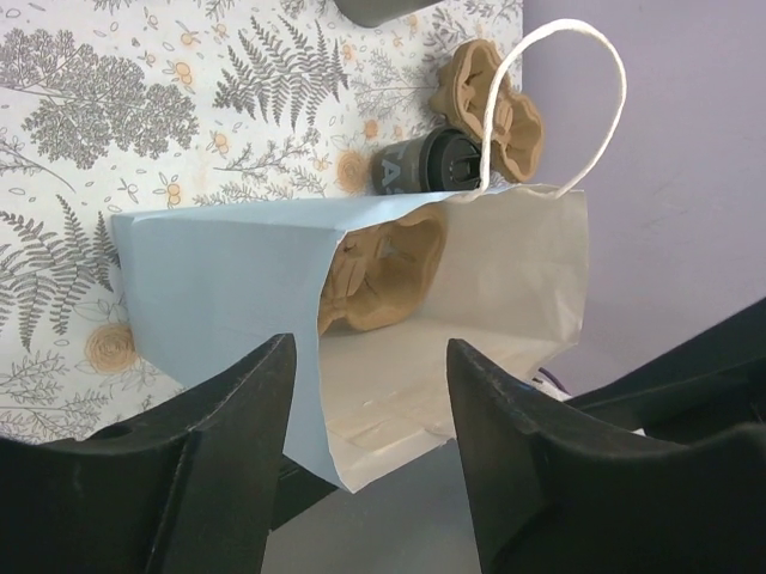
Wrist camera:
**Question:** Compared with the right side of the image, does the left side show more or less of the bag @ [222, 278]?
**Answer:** More

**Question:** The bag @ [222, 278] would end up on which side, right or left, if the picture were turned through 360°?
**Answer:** Left

